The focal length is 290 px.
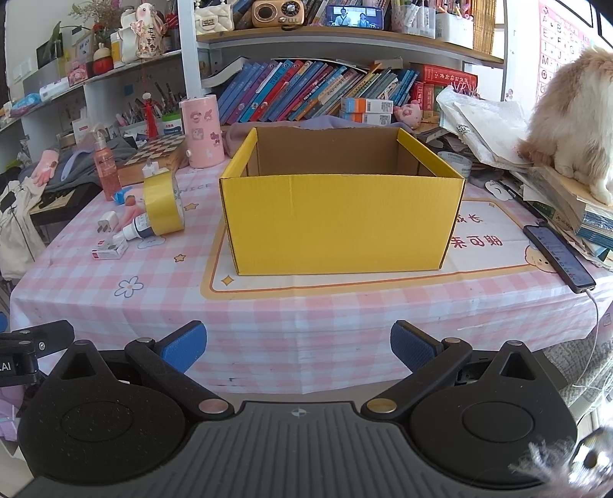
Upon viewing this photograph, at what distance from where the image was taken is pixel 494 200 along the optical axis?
1.538 ft

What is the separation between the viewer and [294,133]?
0.414 m

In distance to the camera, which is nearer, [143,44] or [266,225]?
[266,225]

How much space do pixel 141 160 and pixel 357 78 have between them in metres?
0.628

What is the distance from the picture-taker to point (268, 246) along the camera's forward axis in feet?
0.939

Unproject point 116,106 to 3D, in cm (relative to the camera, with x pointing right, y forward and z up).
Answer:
(-68.7, 81.7, 56.4)

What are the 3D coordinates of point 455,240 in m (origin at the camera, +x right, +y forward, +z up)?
(0.225, 0.363, 0.020)

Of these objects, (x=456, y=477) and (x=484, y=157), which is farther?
(x=484, y=157)

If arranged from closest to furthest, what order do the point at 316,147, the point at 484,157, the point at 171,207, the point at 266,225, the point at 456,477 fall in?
the point at 456,477 → the point at 266,225 → the point at 171,207 → the point at 316,147 → the point at 484,157

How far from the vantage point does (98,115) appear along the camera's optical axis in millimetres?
727

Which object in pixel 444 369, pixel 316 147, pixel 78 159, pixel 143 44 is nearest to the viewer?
pixel 444 369

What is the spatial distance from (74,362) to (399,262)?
0.305 meters

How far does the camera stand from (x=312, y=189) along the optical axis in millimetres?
247

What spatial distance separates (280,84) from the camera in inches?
28.38

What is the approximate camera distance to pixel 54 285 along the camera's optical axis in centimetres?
30.6

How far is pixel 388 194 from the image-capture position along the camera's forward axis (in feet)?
0.829

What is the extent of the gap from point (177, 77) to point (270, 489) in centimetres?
114.3

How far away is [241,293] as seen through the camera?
0.298m

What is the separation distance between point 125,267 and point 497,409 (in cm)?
40.2

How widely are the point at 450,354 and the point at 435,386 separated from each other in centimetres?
1.8

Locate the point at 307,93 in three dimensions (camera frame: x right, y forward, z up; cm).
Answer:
(2.9, 73.9, 47.0)

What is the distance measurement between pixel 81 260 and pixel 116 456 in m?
0.438

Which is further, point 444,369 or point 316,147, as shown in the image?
point 316,147
